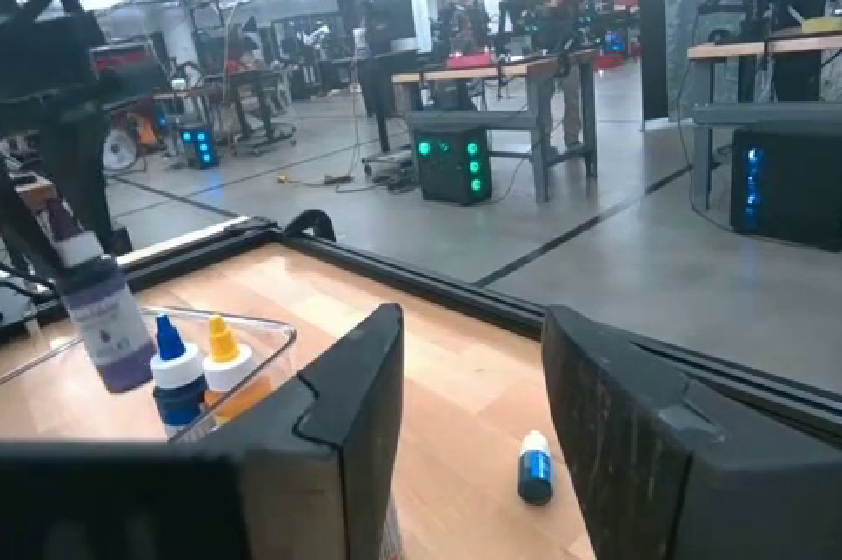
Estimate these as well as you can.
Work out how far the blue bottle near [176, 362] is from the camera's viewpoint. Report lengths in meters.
0.312 m.
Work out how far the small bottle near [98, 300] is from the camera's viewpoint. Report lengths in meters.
0.315 m.
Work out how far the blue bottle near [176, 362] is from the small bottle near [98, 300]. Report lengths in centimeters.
5.8 cm.
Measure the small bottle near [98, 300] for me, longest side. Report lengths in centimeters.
11.8 cm.
